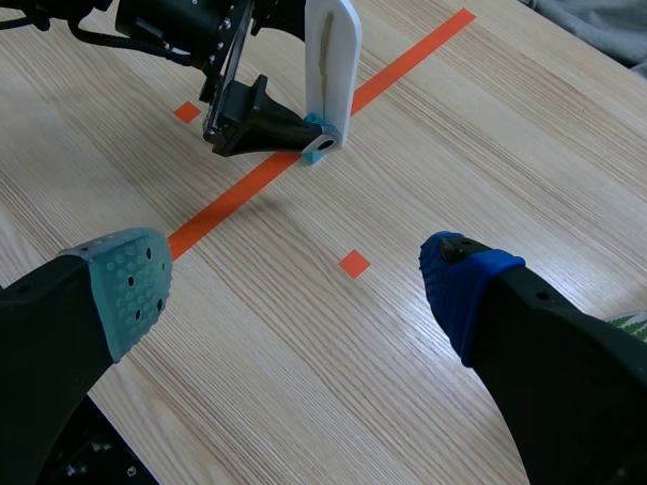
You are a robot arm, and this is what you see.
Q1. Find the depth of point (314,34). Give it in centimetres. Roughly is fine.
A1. It's roughly 29 centimetres from the lens.

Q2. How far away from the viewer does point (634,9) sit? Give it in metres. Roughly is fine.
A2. It's roughly 0.59 metres from the lens.

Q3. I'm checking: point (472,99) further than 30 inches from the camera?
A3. No

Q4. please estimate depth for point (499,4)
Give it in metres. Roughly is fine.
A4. It's about 0.49 metres away.

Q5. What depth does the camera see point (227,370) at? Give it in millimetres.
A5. Maybe 311 millimetres.

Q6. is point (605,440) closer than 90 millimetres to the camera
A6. Yes

